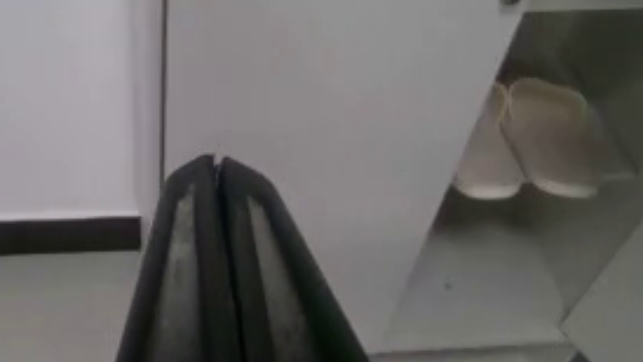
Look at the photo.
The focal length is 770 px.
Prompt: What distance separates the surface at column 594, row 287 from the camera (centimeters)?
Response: 105cm

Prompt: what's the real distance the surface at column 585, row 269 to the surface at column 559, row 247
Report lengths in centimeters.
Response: 7cm

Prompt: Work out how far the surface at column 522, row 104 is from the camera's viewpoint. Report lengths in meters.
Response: 1.01m

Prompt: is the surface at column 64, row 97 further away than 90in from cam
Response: No

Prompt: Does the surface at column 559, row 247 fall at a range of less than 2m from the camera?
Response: Yes

